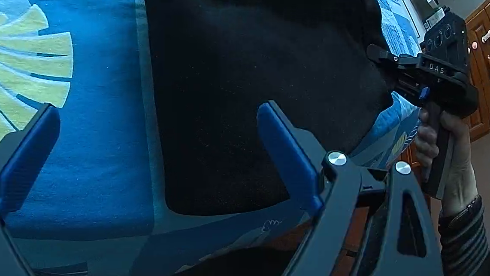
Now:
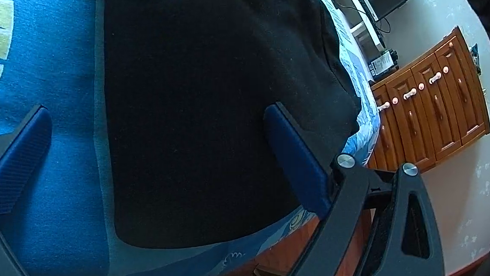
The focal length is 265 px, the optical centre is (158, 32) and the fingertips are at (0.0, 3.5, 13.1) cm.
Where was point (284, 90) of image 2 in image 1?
[309, 81]
